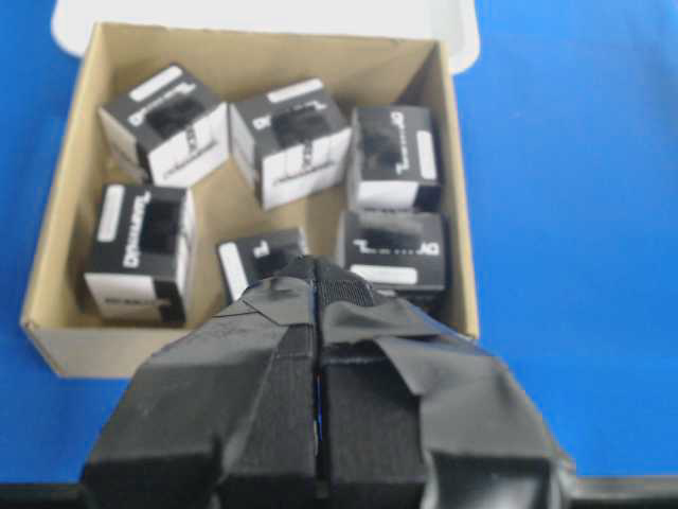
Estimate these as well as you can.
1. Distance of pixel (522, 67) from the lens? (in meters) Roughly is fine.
0.53 m.
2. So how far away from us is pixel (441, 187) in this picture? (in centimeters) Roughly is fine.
40 cm.
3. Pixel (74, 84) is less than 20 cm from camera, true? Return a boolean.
False
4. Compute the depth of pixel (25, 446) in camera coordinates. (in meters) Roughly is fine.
0.36 m.
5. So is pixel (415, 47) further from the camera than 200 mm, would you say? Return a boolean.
True
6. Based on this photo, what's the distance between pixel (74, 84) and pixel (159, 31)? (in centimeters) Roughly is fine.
10 cm.
